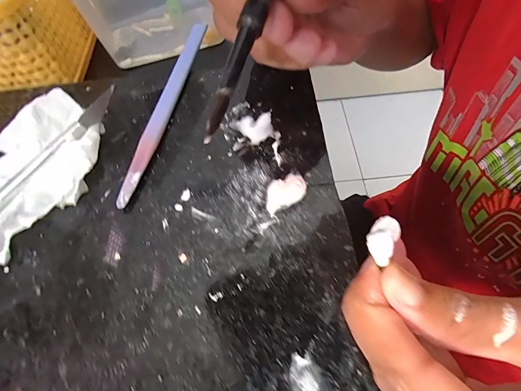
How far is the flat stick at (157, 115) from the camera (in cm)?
16.7
